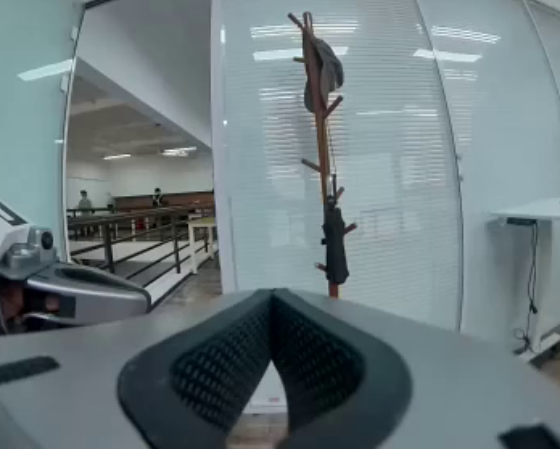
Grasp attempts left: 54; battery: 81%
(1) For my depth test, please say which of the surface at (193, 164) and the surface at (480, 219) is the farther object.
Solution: The surface at (193, 164) is further away.
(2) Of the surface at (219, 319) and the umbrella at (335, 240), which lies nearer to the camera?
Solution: The surface at (219, 319), it seems.
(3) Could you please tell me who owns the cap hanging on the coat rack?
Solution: I'm afraid the photo can't show who owns the cap.
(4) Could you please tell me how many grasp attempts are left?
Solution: 54 grasp attempts
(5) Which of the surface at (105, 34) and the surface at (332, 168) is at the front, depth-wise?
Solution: The surface at (332, 168) sits closer.
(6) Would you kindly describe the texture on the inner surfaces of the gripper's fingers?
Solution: The inner surfaces have a textured pattern of small, repeated dimples.
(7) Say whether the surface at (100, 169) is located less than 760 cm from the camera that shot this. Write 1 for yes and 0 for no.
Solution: 1
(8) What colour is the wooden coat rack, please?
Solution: The coat rack is a reddish brown.
